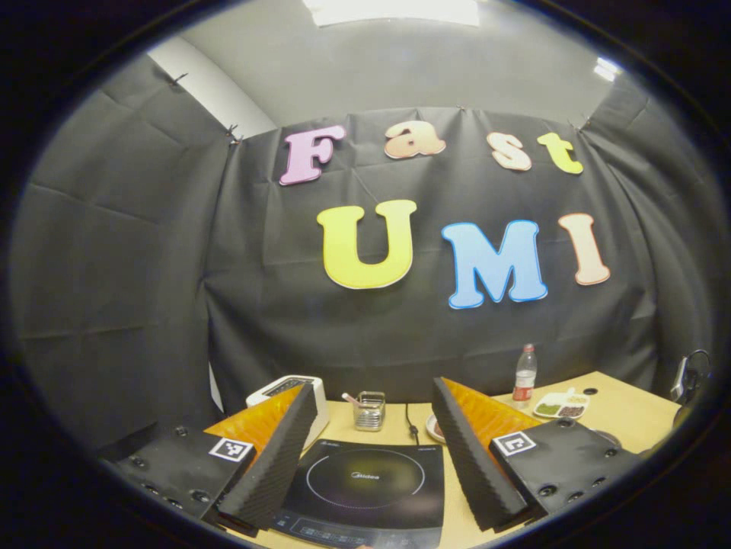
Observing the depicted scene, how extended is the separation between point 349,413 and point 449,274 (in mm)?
619

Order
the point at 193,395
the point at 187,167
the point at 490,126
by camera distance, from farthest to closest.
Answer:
the point at 490,126 > the point at 187,167 > the point at 193,395

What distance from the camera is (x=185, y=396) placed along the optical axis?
0.606 m

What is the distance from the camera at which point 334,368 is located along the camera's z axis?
791 mm

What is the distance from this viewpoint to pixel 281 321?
0.826 metres

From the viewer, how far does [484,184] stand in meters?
0.820

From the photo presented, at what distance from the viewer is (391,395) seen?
2.474 ft

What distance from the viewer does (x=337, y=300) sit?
812 millimetres

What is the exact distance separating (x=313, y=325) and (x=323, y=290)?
5.63 inches

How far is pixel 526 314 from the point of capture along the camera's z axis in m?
0.703

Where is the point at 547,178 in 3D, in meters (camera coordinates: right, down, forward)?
(0.806, -0.490, 0.777)

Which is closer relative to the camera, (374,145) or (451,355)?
(451,355)

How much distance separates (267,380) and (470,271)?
0.882 meters

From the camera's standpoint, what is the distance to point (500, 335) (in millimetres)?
713

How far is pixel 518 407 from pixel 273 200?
1250mm

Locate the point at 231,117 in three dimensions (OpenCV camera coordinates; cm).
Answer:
(-128.8, -172.1, 160.4)

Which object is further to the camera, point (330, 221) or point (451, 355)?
point (330, 221)

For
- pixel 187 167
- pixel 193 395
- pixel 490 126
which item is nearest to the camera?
pixel 193 395

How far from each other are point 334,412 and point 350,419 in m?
0.074

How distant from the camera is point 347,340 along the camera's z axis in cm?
79.5

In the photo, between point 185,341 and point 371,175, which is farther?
point 371,175

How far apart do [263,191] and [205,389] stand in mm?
985

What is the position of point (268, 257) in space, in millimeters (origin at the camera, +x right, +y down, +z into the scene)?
(-372, -76, 881)
